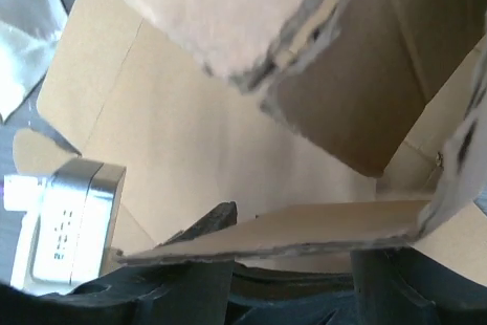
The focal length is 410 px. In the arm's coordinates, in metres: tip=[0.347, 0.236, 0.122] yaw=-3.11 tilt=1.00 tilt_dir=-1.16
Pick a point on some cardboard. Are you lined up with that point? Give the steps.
Cardboard: pixel (137, 108)
Going straight down, the gripper lands at: (381, 201)
Error right in the picture: about -0.202 m
Error up in the picture: about 0.068 m
Picture right, in the arm's axes = (cos(yaw), sin(yaw)) = (cos(-3.11), sin(-3.11)) = (-1.000, -0.032)
Picture up, in the arm's axes = (-sin(yaw), cos(yaw)) = (0.032, -1.000)
Move = error right * picture right + error up * picture up = -0.202 * (-1.000, -0.032) + 0.068 * (0.032, -1.000) = (0.204, -0.062) m
Goal = tip + move = (0.347, 0.236) + (0.204, -0.062) = (0.551, 0.174) m
Length of the move = sqrt(0.204^2 + (-0.062)^2) = 0.213 m
Lined up (within 0.02 m)? 0.213 >= 0.02, so no
